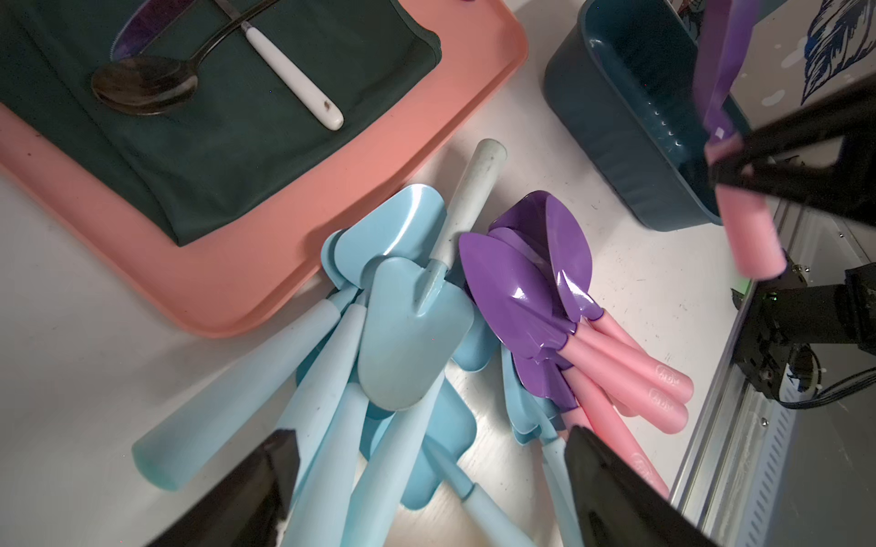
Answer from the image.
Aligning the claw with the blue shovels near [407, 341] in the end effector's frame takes 1.6 centimeters left and 4.1 centimeters down.
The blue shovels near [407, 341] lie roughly 10.4 centimeters from the fingertips.
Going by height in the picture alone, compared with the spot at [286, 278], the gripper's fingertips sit lower.
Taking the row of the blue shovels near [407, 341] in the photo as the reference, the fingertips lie below it.
